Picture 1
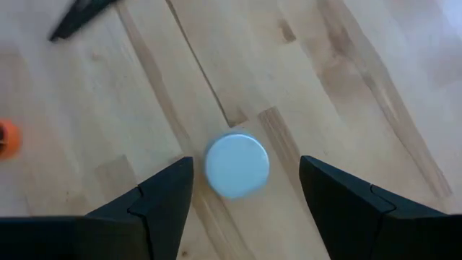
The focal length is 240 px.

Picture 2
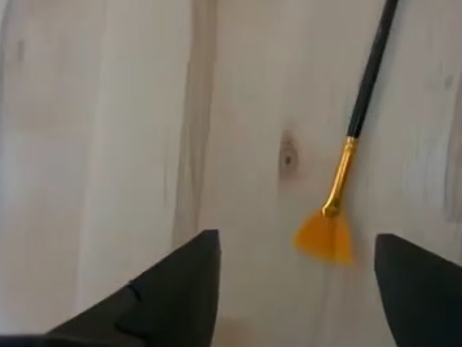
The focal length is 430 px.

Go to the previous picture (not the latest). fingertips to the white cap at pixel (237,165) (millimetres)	8 left, 8 up and 11 back
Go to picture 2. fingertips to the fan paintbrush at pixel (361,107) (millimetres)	81
